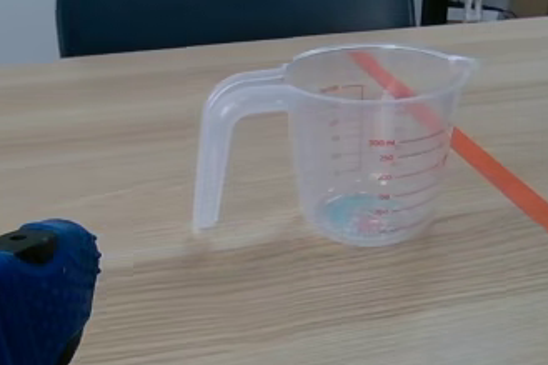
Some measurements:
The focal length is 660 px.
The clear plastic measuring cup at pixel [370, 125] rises nine centimetres from the work surface.
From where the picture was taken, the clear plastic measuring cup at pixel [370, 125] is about twenty-nine centimetres away.
